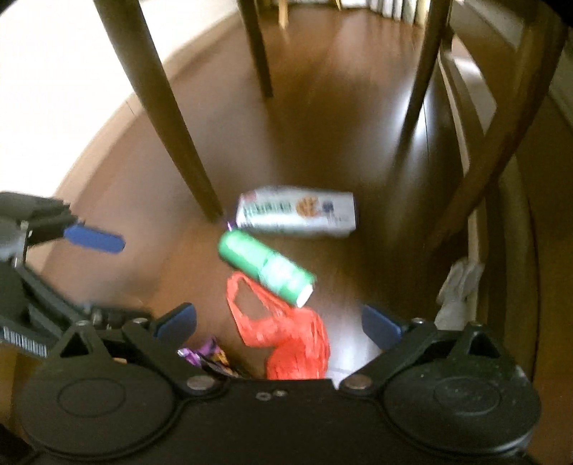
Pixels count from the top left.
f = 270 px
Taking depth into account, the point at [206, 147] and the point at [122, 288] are 335 mm apart.
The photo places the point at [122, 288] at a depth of 408 mm.
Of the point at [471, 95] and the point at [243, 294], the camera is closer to the point at [243, 294].
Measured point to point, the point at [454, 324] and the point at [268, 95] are 629 mm apart.
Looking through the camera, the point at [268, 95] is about 592 mm away.
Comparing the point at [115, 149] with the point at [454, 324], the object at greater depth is the point at [115, 149].
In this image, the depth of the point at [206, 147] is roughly 534 mm.
